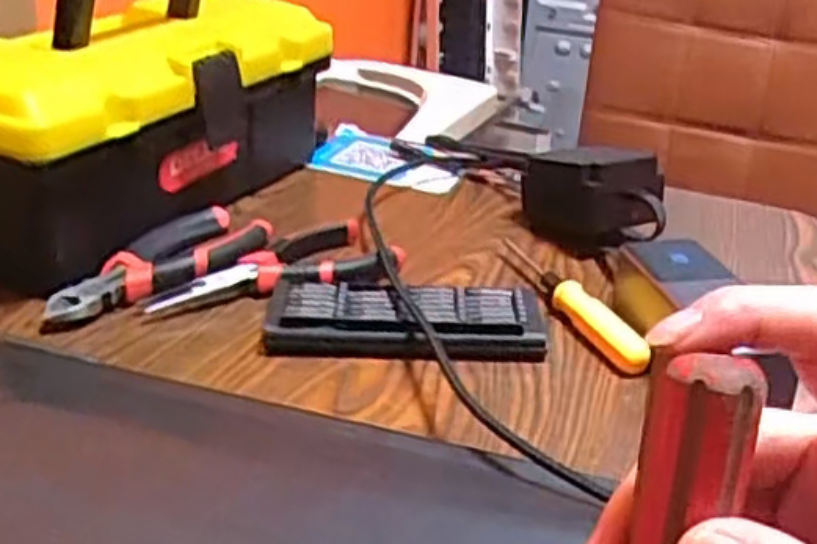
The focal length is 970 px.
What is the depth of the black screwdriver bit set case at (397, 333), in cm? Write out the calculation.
Opposite edges: (265, 316), (546, 326)
True size across the line of sight ≈ 16.4 cm
Apparent size = √((546 - 265)² + (326 - 316)²) = 281 px
Distance from the camera = focal length · true size / apparent size = 970 · 16.4 / 281 = 56.6 cm
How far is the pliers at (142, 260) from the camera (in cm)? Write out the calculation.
Opposite edges: (42, 314), (271, 224)
True size across the line of sight ≈ 14.8 cm
Apparent size = √((271 - 42)² + (314 - 224)²) = 246 px
Distance from the camera = focal length · true size / apparent size = 970 · 14.8 / 246 = 58.4 cm
